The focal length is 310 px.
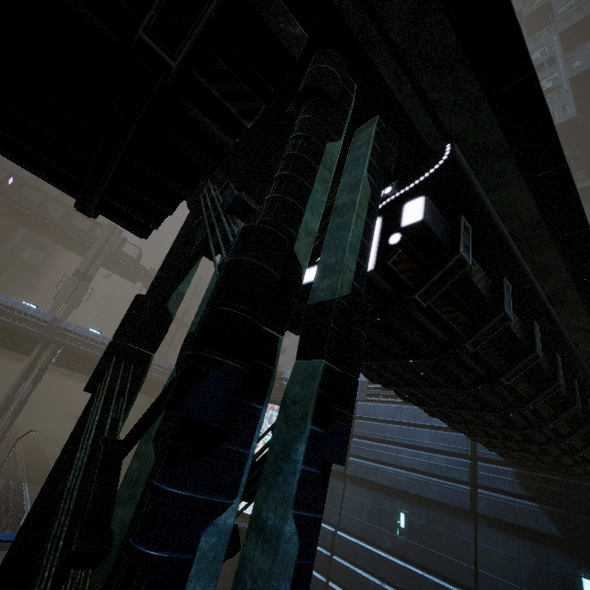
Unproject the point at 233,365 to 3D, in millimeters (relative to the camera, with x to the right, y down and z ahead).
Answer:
(-346, 399, 1748)

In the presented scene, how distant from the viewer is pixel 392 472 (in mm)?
13930

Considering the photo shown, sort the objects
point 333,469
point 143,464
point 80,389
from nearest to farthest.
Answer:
1. point 143,464
2. point 333,469
3. point 80,389

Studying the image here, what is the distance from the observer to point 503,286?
13.6ft

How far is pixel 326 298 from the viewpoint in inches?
103

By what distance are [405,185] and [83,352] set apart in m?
35.5

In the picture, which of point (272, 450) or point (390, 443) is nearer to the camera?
point (272, 450)

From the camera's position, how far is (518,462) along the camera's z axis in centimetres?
1046

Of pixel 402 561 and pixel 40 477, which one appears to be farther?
pixel 40 477

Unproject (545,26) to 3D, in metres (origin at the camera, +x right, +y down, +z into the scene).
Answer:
(34.88, -37.36, 44.33)

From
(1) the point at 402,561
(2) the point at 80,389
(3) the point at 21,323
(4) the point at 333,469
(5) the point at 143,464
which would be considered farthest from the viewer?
(2) the point at 80,389

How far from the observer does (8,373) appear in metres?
68.2

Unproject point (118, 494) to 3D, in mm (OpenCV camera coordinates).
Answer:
(-2105, 2366, 3638)

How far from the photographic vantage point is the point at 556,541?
31.6ft

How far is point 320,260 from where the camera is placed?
2.96m

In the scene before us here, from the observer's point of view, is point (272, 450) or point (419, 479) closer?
point (272, 450)

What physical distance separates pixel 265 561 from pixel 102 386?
2.53 meters

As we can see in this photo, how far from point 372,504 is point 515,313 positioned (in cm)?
1286

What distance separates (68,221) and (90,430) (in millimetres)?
49824

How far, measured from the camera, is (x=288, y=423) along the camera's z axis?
2212 mm

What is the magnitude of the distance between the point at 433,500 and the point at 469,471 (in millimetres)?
1847

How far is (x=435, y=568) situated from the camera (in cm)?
1136

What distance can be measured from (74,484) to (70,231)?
49.7 metres
